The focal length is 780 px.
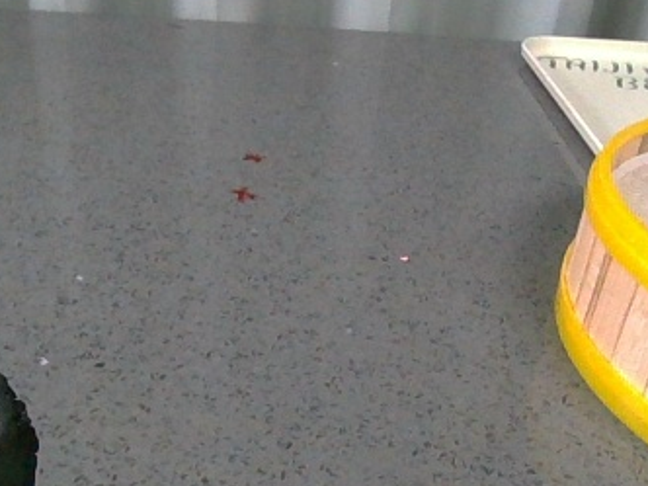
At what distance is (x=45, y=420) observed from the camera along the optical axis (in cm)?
26.2

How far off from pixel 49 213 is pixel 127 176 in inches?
2.24

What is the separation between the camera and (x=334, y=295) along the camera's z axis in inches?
13.59

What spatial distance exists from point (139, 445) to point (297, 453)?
0.174ft

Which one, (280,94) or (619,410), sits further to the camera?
(280,94)

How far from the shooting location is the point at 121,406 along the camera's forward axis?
271 mm

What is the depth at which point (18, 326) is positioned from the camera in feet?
1.009

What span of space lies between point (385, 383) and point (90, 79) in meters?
0.389

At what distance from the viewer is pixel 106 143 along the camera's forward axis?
47.4 cm

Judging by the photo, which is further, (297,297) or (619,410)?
(297,297)

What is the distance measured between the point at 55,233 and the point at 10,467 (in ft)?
0.997

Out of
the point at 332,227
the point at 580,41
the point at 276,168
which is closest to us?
the point at 332,227

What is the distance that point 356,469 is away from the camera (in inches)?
10.05

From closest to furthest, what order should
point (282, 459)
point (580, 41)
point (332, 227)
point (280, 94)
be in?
point (282, 459)
point (332, 227)
point (280, 94)
point (580, 41)

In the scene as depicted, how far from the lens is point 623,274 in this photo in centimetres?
27.6

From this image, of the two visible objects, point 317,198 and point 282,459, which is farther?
point 317,198

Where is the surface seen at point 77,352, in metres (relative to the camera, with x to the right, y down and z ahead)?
(-0.096, 0.042, 0.297)

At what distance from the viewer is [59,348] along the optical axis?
29.7 centimetres

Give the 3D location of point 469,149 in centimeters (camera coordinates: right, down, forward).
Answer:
(9.2, -6.0, 50.6)

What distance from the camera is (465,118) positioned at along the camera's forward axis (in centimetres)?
55.8

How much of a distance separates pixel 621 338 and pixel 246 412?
136 mm

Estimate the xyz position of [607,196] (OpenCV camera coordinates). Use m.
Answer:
(0.104, -0.017, 0.293)
